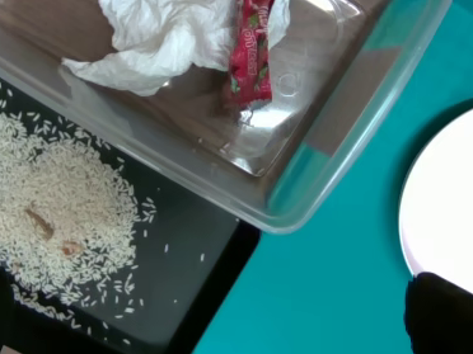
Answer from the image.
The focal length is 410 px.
How far is the black tray at <193, 226> from me, looking through this camera in inches?
13.5
Which way is the teal tray at <309, 314> from the gripper, left or right?
right
Hand frame: the teal tray at <309, 314>'s up/down offset from the tool axis in inches? Count down as positive.
8.5
Along the gripper's forward direction, how far do the fingertips have left to the teal tray at <309, 314> in inches?
7.2
Would you say the black tray at <193, 226> is left or right of the gripper?
left
